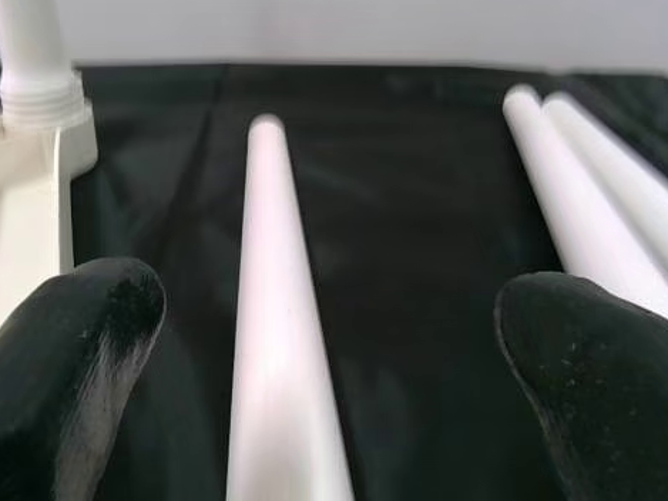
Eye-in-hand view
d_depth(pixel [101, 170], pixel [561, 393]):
287 millimetres.
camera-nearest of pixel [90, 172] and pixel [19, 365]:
Pixel [19, 365].
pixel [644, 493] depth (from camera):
69 millimetres.
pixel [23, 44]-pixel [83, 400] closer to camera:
Pixel [83, 400].
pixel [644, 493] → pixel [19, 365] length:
72 millimetres.
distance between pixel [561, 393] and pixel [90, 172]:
349 millimetres.
